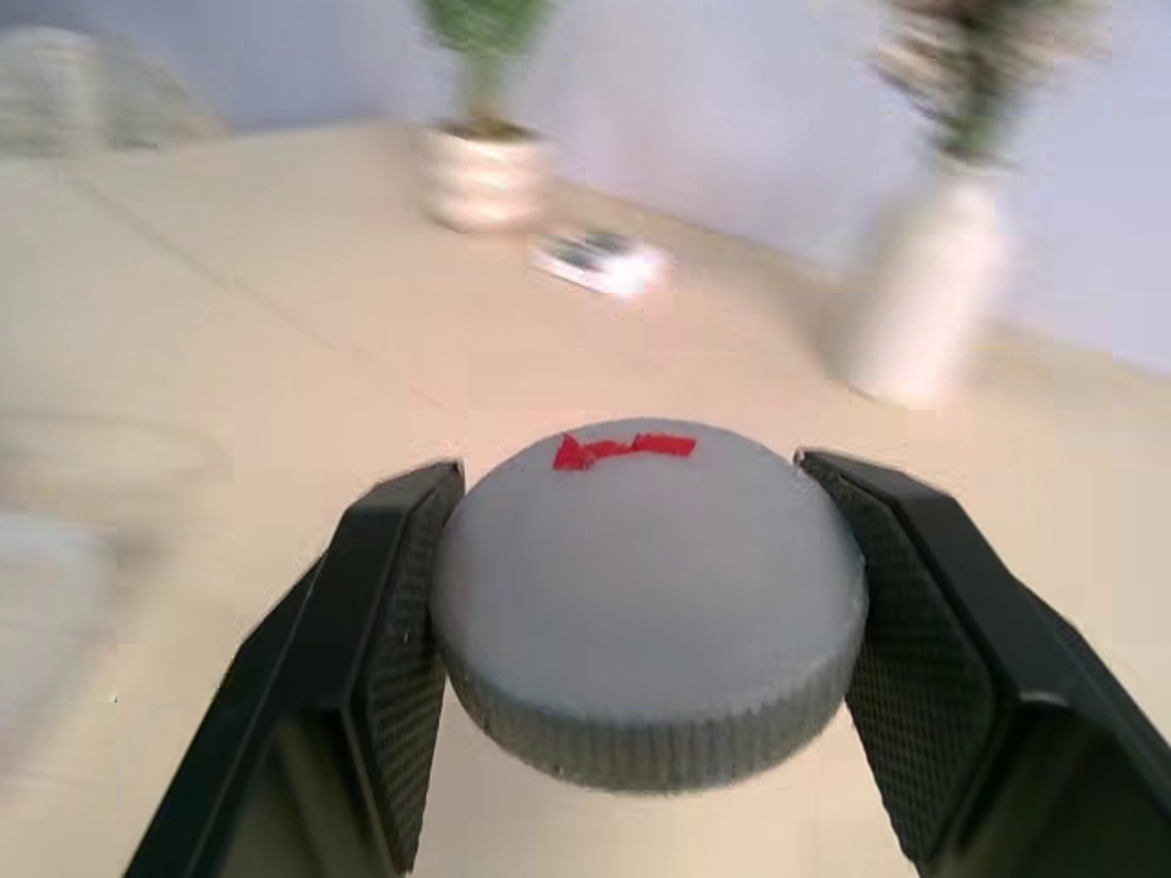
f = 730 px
[request] What's the camera's distance to the grey lid near 652,595? (in cm)
[reply] 7.2 cm
[request] With the gripper opened to 2 cm, will the grey lid near 652,595 fit between the fingers? Write 1 for yes and 0 for no.
[reply] 0
